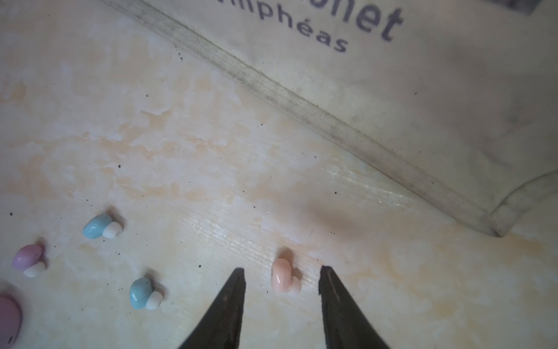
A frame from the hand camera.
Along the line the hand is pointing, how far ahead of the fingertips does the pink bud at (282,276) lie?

Around 32 mm to go.

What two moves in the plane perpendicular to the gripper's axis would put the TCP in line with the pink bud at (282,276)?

It's 1 mm right and 42 mm down in the gripper's frame.

